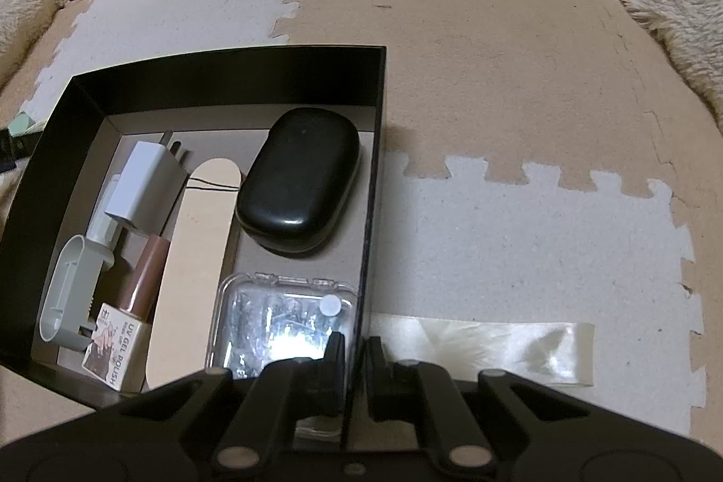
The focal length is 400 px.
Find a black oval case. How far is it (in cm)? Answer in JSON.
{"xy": [297, 183], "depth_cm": 18.6}
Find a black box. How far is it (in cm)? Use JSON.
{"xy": [82, 175], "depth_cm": 21.1}
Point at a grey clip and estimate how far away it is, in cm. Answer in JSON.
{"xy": [66, 292], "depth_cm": 17.3}
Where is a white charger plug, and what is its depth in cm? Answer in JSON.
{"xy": [149, 180], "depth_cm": 19.0}
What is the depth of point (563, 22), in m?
0.268
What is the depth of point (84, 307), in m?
0.174
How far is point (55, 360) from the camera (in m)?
0.183
